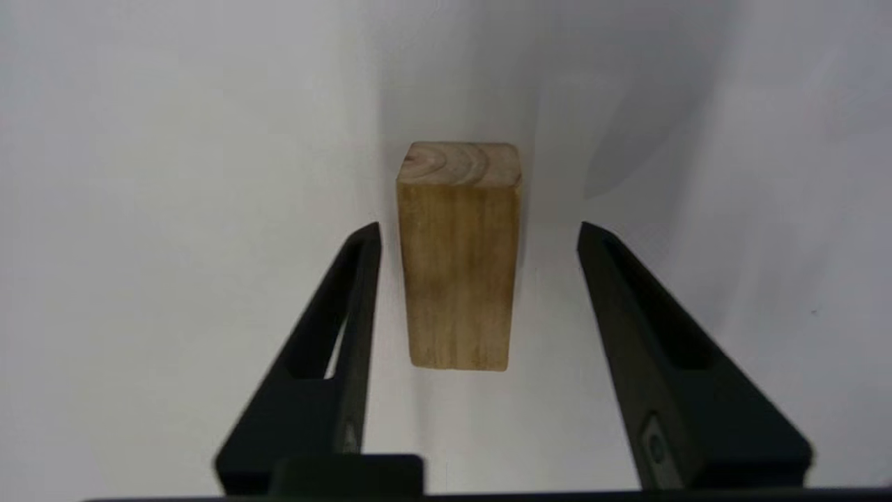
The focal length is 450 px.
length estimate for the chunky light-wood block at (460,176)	6.3 centimetres
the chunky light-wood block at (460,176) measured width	2.8 centimetres
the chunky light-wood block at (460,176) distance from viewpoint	10.5 centimetres
